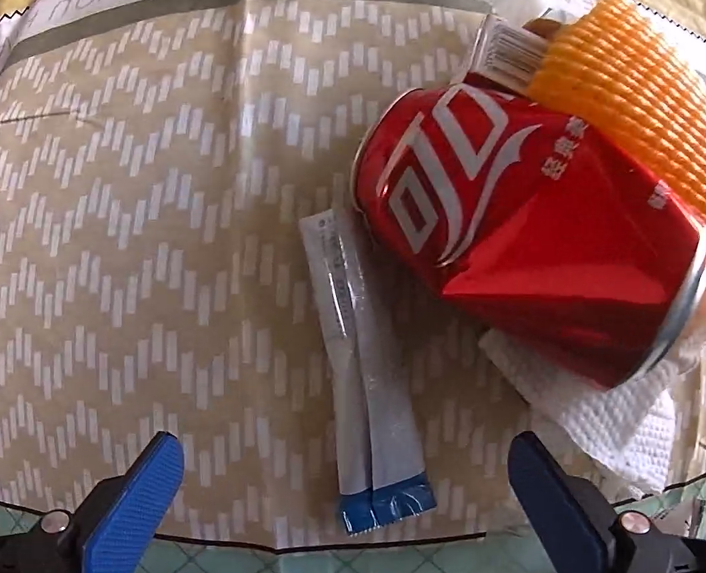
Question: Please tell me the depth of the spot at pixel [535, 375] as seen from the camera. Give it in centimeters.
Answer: 12.9 cm.

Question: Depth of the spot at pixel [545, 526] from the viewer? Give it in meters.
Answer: 0.077 m.

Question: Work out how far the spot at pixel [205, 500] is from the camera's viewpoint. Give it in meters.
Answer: 0.149 m.

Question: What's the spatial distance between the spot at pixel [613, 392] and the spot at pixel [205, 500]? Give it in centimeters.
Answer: 16.6 cm.

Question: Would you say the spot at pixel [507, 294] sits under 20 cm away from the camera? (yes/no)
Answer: Yes.

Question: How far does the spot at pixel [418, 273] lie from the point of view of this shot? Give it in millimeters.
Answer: 125 mm.

